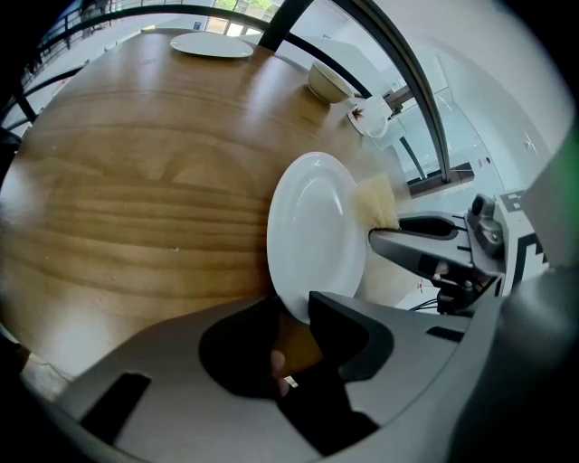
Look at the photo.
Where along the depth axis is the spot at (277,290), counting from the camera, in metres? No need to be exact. 0.10
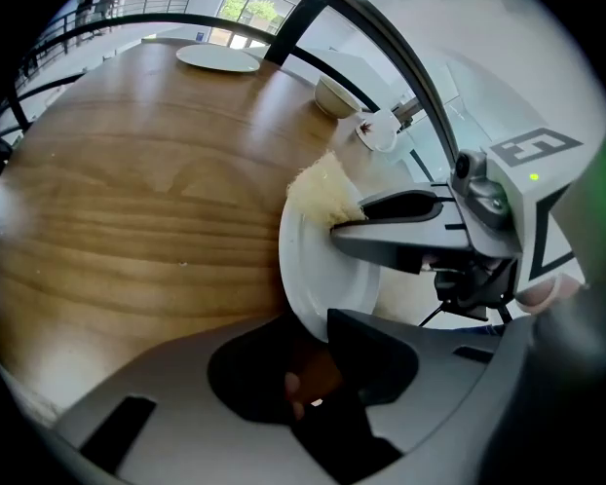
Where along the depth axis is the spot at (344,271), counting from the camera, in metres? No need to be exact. 0.13
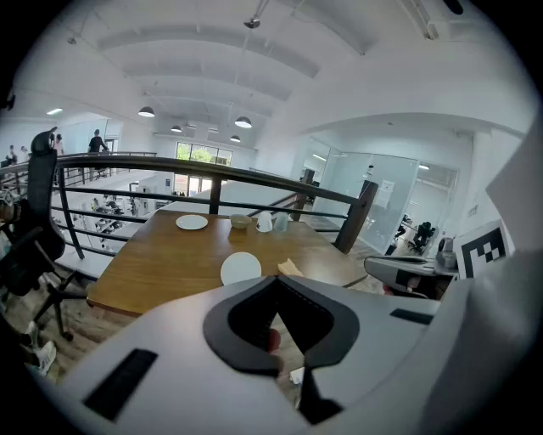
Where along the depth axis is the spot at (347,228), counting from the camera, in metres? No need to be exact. 1.52
